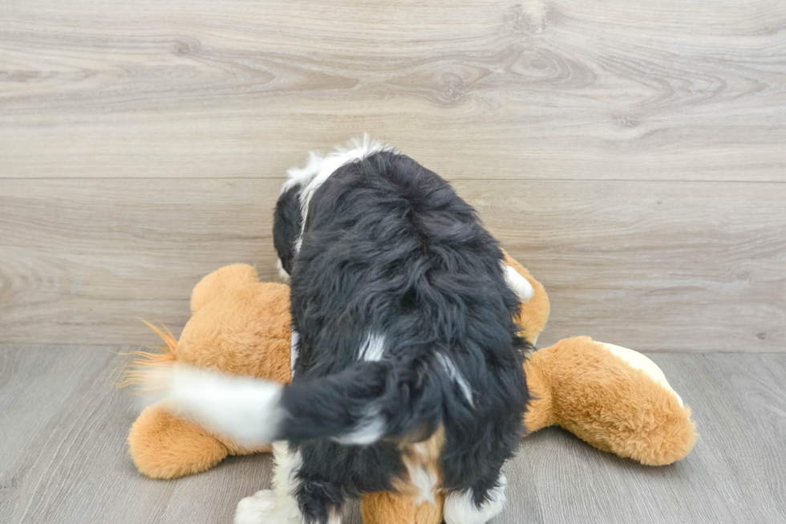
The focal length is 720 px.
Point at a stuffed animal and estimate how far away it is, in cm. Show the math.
Position in the image: (553, 379)
Edge pixels: (140, 363), (690, 412)
Size in the image = √((690 - 140)² + (412 - 363)²) = 552 px
Actual size ≈ 42.0 cm
Depth = focal length × actual size / size in the image = 720 × 42.0 / 552 = 54.8 cm
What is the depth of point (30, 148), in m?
0.655
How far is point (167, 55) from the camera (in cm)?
62.0
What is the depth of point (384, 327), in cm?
39.8
